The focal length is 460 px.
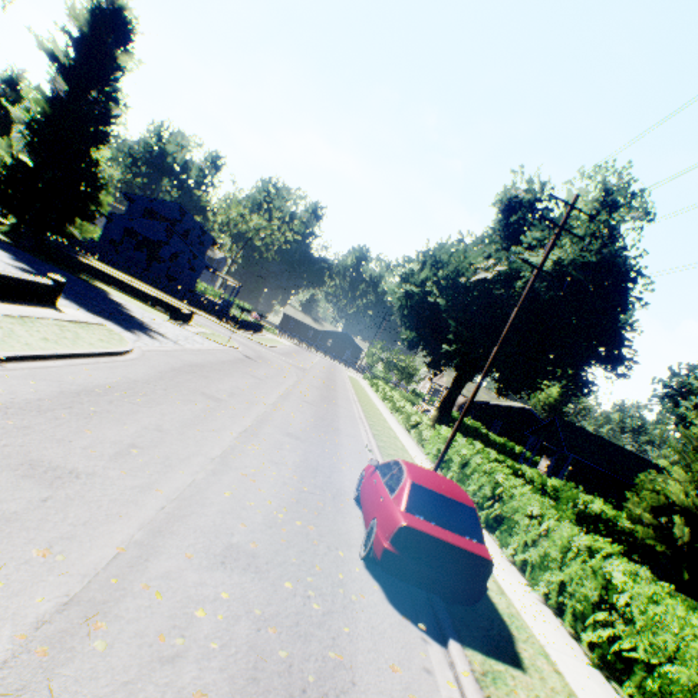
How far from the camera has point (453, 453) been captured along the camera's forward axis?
63.3 ft

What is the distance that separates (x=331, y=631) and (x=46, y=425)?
5.25m

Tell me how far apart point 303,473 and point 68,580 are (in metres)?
6.85

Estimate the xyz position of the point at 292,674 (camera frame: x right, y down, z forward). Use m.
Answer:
(-0.56, 3.20, 4.23)

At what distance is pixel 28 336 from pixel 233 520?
7416 mm

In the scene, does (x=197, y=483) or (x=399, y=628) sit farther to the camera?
(x=197, y=483)

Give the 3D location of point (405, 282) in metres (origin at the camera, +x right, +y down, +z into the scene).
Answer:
(5.10, -5.76, 41.88)

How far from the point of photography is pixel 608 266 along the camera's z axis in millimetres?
35257

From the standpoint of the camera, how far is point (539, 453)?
56873mm

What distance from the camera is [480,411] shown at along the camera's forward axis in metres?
56.8

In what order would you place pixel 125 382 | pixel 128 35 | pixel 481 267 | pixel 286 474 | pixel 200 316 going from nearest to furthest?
pixel 286 474, pixel 125 382, pixel 128 35, pixel 481 267, pixel 200 316

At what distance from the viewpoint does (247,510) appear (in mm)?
7339

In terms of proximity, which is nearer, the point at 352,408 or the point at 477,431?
the point at 352,408

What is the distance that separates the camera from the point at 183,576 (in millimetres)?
4930

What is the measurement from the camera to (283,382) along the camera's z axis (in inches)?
968

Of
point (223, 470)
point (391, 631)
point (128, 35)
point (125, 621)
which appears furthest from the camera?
point (128, 35)

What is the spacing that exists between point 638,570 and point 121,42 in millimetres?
35002

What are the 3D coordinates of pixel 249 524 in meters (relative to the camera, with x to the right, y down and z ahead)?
(-1.54, 2.74, 6.87)

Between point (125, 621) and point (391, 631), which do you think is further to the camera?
point (391, 631)

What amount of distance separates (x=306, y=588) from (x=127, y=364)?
9491 millimetres

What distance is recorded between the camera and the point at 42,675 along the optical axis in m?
3.12

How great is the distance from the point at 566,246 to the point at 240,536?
31357mm

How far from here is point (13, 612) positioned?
11.6 feet
